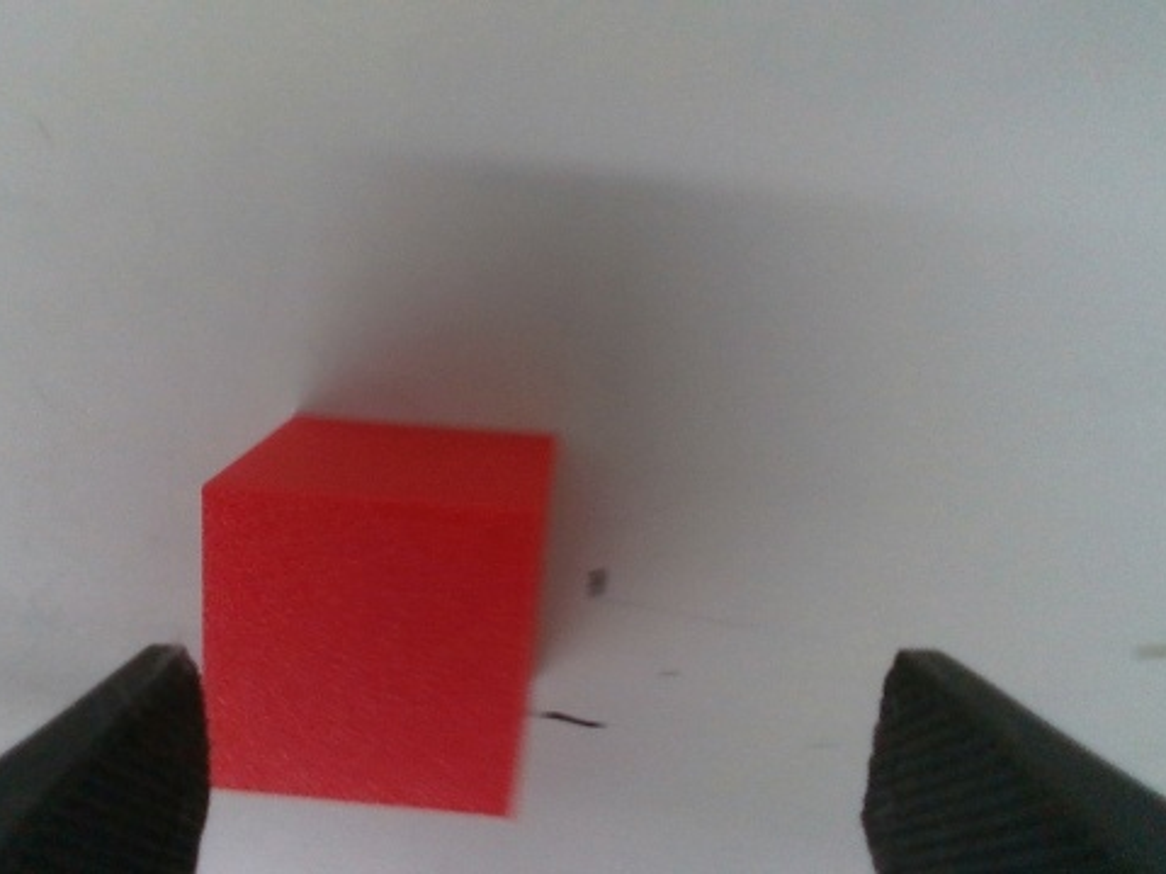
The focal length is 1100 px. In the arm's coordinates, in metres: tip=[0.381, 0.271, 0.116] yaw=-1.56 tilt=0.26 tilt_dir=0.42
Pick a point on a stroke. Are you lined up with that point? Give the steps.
Stroke: at (569, 719)
Spot straight below the gripper: (559, 571)
Offset right in the image ≈ 0.002 m
Offset up in the image ≈ -0.029 m
Image right, in the arm's axes = (cos(yaw), sin(yaw)) = (cos(-1.56), sin(-1.56)) = (0.011, -1.000)
Image up, in the arm's axes = (-sin(yaw), cos(yaw)) = (1.000, 0.011)
Move = offset right * image right + offset up * image up = 0.002 * (0.011, -1.000) + (-0.029) * (1.000, 0.011) = (-0.029, -0.002) m
New position = tip + move = (0.381, 0.271) + (-0.029, -0.002) = (0.352, 0.269) m
Distance to move = sqrt((-0.029)^2 + (-0.002)^2) = 0.029 m
Lined up (within 0.02 m)? 0.029 >= 0.02, so no
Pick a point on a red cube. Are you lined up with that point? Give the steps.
Red cube: at (377, 605)
Spot straight below the gripper: (559, 571)
Offset right in the image ≈ -0.023 m
Offset up in the image ≈ 0.005 m (measured parallel to the ground, though from here the point appears below the landing spot)
Image right, in the arm's axes = (cos(yaw), sin(yaw)) = (cos(-1.56), sin(-1.56)) = (0.011, -1.000)
Image up, in the arm's axes = (-sin(yaw), cos(yaw)) = (1.000, 0.011)
Move = offset right * image right + offset up * image up = -0.023 * (0.011, -1.000) + 0.005 * (1.000, 0.011) = (0.005, 0.023) m
New position = tip + move = (0.381, 0.271) + (0.005, 0.023) = (0.386, 0.294) m
Distance to move = sqrt(0.005^2 + 0.023^2) = 0.024 m
Lined up (within 0.02 m)? 0.024 >= 0.02, so no
